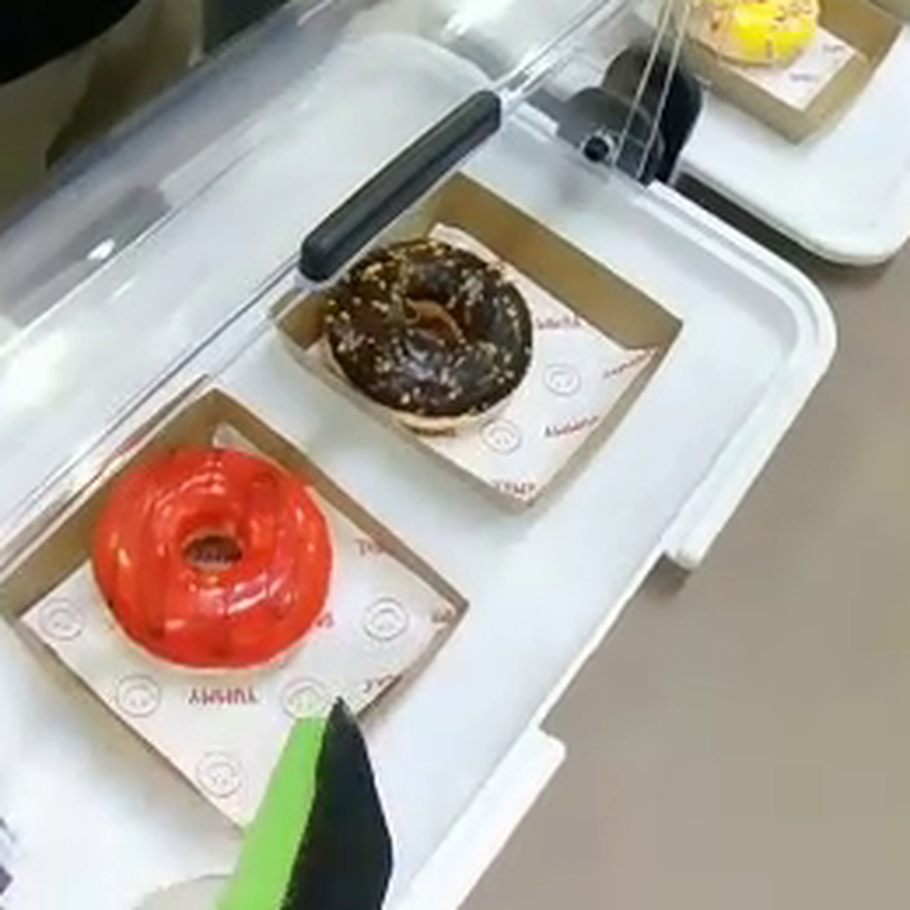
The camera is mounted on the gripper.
### What should the robot do to move the chocolate donut at column 432, row 334 to where the red-glazed donut at column 211, row 547 is? Give the distances along the camera's left/right, up/down and forward/back. Use centimetres.
left 8.0, down 8.7, back 9.4

### Is the red-glazed donut at column 211, row 547 too wide for a parallel gripper with a 5 centimetres stroke? Write 1 for yes and 0 for no.
1

